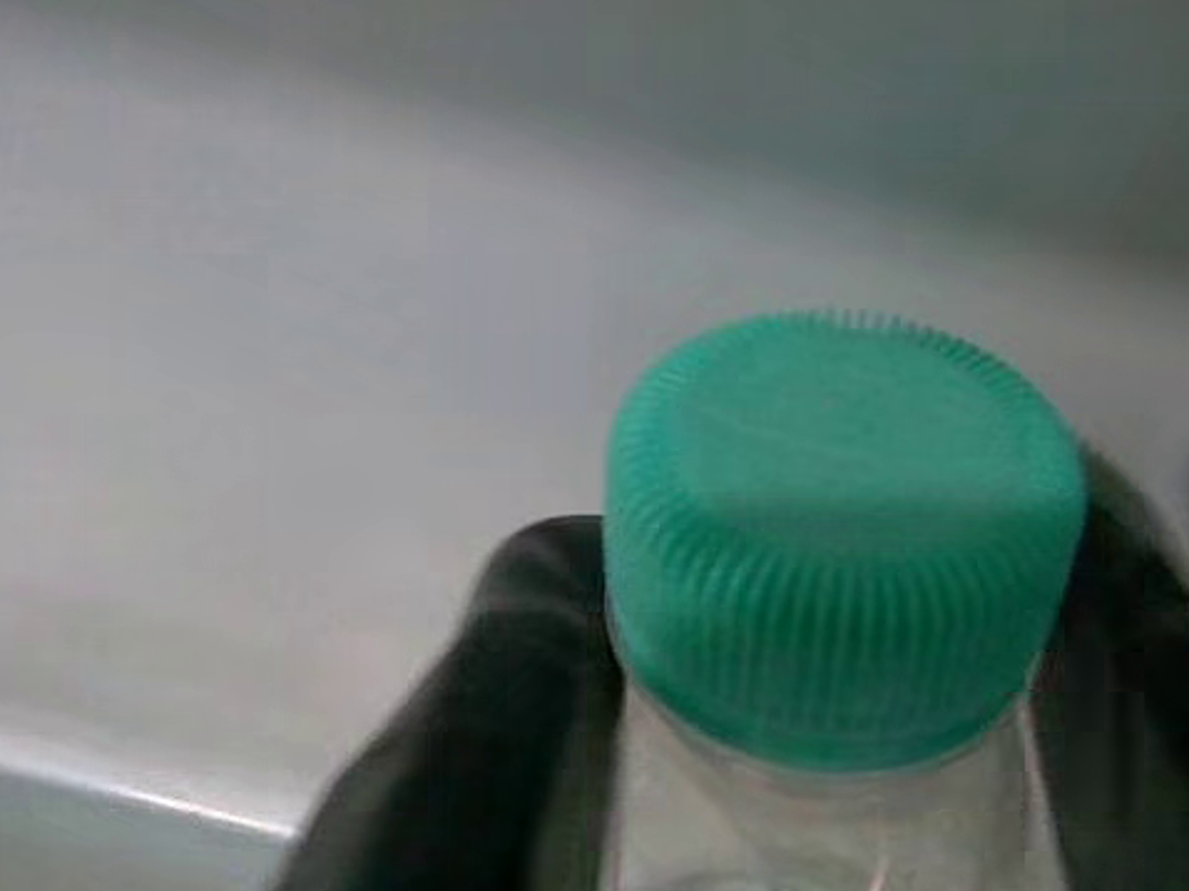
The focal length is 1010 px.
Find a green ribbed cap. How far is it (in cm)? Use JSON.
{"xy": [842, 526], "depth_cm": 6.8}
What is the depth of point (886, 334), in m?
0.09
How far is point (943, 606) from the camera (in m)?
0.07
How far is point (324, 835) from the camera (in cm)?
6.1
